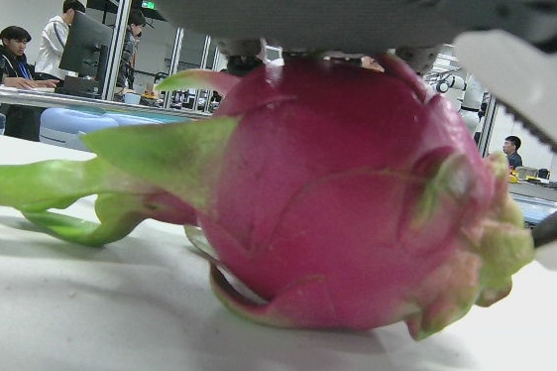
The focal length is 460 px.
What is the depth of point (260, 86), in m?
0.130
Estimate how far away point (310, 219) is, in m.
0.124
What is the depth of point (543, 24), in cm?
8.0
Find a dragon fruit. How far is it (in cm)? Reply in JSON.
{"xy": [337, 188], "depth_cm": 12.2}
